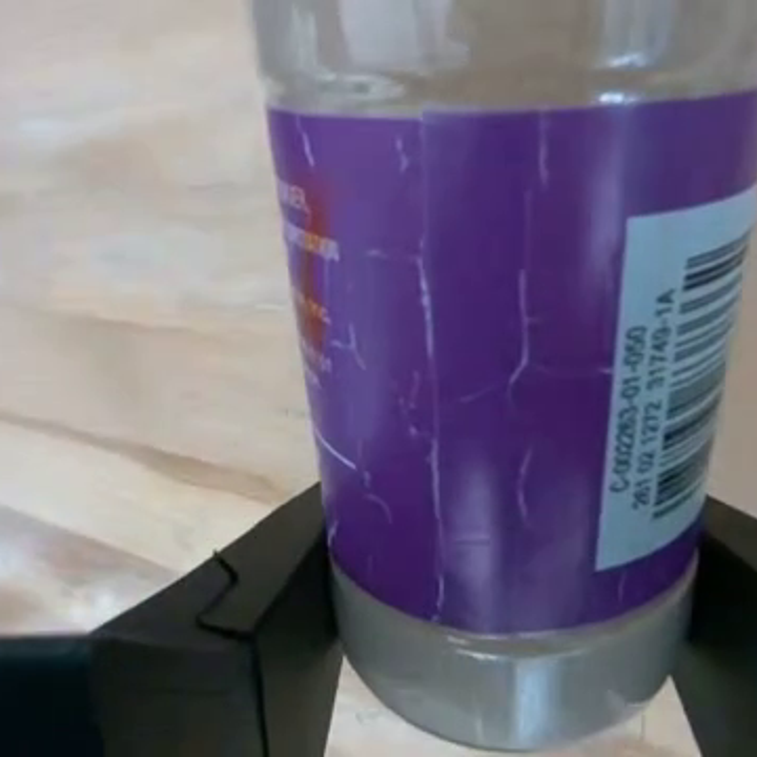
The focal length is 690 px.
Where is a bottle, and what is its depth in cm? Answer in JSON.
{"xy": [518, 137], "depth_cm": 4.4}
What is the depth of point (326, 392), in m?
0.06
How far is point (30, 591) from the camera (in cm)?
32.3
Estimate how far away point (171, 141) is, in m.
0.22
